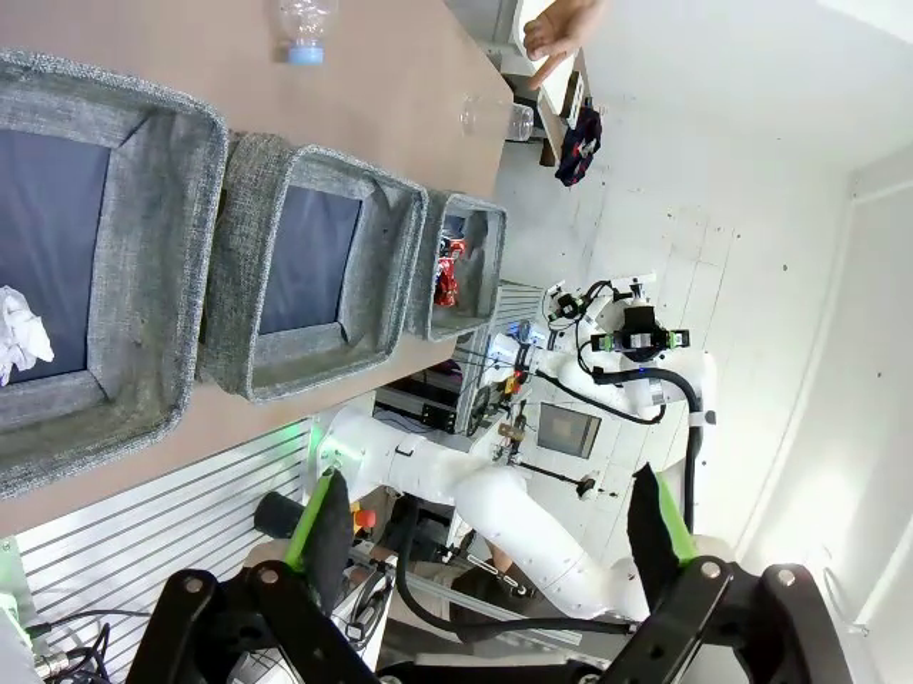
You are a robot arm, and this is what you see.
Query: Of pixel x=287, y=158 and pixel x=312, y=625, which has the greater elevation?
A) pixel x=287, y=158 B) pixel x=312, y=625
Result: B
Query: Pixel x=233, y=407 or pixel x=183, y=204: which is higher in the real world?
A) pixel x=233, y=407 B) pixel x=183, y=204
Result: B
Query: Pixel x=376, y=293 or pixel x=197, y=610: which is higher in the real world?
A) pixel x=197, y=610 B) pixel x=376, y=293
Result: A
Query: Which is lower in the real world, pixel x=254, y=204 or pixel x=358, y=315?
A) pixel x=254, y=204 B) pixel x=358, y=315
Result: B
